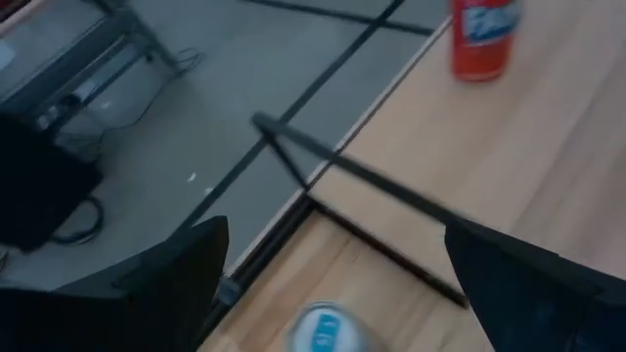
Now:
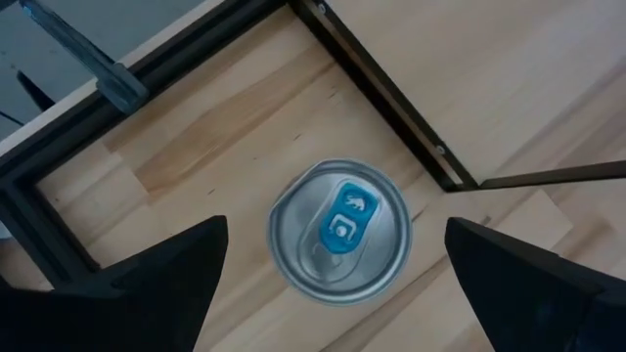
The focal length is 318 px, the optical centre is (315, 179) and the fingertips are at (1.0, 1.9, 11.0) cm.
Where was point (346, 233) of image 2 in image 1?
[326, 342]
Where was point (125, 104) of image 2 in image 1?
[229, 299]
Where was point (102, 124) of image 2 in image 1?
[217, 316]
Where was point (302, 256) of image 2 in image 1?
out of view
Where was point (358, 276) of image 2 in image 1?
out of view
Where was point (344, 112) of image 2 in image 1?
[367, 268]
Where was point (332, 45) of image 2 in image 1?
[347, 225]
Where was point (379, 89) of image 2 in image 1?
[386, 246]
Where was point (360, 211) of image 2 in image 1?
[331, 328]
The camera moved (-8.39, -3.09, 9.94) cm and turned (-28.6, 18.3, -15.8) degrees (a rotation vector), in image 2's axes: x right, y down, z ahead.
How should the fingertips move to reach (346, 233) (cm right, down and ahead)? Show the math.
In image 1: (326, 342)
Lens distortion: small
With the camera's turn undone = (326, 342) rotated by (28.6, -18.3, 15.8) degrees = (204, 158)
Shift in x = 204 - 346 = -142 px
Pixels from centre = 204 - 315 = -111 px
Depth = (focal length · move right - pixels from centre · move ahead) / shift = (318 · (-8.39) - (-111) · 9.94) / (-142) = (-2668.02 - (-1103.34)) / (-142) = -1564.68 / (-142) = 11.0 cm
Right of the camera = (x - centre x) · depth / focal length = (346 - 315) · 11.0 / 318 = 1.1 cm
Down from the camera = (y - centre y) · depth / focal length = (233 - 179) · 11.0 / 318 = 1.9 cm
From the fingertips = (right, down, depth) - fingertips = (1.1, 1.9, 11.0) - (1.0, 1.9, 11.0) = (0.1, 0.0, 0.0) cm
Between the fingers? yes
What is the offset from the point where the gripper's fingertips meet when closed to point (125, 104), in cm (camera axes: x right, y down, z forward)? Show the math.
In image 1: (229, 299)
Lens distortion: small
With the camera's turn undone = (229, 299) rotated by (28.6, -18.3, 15.8) degrees = (100, 94)
Shift in x = 100 - 125 = -25 px
Pixels from centre = 100 - 315 = -215 px
Depth = (focal length · move right - pixels from centre · move ahead) / shift = (318 · (-8.39) - (-215) · 9.94) / (-25) = (-2668.02 - (-2137.1)) / (-25) = -530.92 / (-25) = 21.2 cm
Right of the camera ≈ -12.8 cm
Down from the camera ≈ -5.1 cm
From the fingertips = (right, down, depth) - fingertips = (-12.8, -5.1, 21.2) - (1.0, 1.9, 11.0) = (-13.8, -7.0, 10.2) cm
Between the fingers? no
